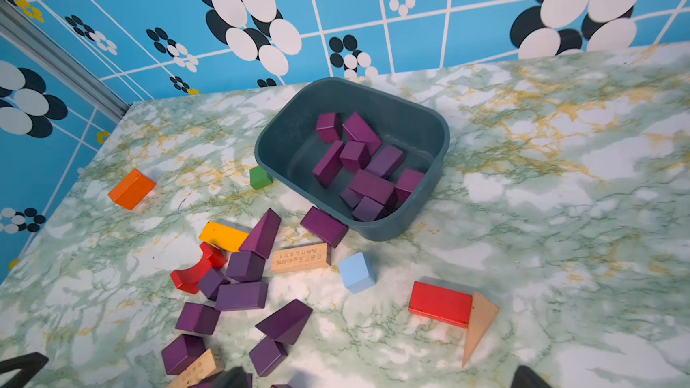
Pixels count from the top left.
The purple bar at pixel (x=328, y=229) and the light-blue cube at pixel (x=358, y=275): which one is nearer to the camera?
The light-blue cube, by the look of it.
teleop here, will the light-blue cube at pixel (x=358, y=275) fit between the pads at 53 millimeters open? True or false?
true
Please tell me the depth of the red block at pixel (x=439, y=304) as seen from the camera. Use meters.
Approximately 0.274 meters.
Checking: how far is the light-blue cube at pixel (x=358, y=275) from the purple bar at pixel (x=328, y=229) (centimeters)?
Around 8.0 centimeters.
